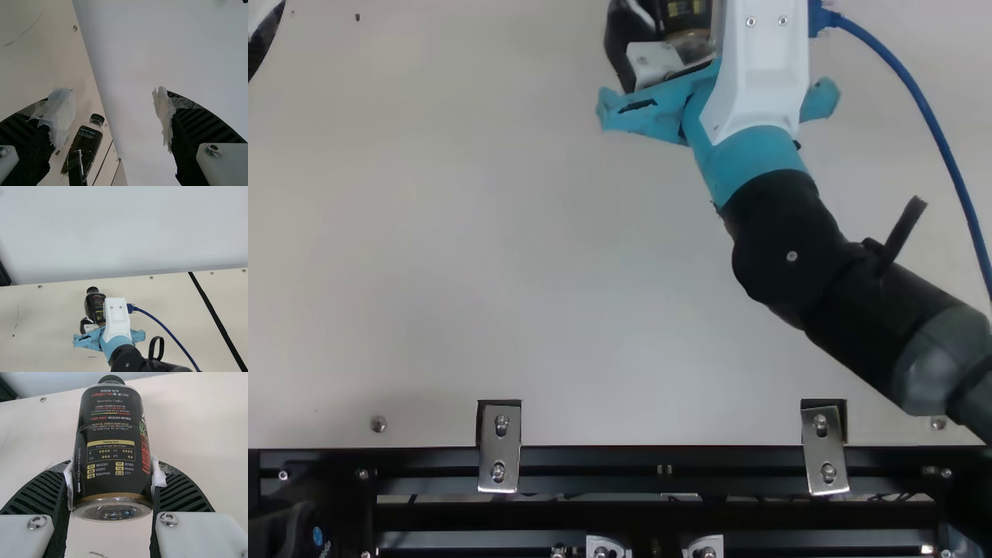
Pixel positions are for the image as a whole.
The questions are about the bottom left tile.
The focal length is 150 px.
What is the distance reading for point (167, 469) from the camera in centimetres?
10.2

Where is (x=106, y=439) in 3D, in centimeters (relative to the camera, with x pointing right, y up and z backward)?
(-1.1, 1.6, -9.9)

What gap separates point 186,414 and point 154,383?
0.330 feet

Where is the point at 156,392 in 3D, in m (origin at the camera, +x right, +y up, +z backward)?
(0.058, 0.131, -0.274)

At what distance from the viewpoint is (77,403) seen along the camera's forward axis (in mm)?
315

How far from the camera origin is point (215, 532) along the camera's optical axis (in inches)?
2.25

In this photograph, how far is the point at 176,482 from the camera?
0.092m

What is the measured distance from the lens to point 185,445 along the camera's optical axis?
212 millimetres

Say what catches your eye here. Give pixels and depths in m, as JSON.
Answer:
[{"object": "coffee bottle", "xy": [112, 437], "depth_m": 0.100}]

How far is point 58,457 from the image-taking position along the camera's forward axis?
258 millimetres

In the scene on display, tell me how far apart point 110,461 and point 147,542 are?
0.121 metres

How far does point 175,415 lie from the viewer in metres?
0.240

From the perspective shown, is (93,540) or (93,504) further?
(93,540)

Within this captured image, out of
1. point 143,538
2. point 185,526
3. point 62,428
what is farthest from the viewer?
point 62,428

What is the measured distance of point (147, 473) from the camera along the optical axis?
10.1cm

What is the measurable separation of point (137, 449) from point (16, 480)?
0.249 meters

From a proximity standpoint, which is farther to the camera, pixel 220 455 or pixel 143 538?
pixel 220 455

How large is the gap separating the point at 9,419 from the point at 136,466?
1.262 feet
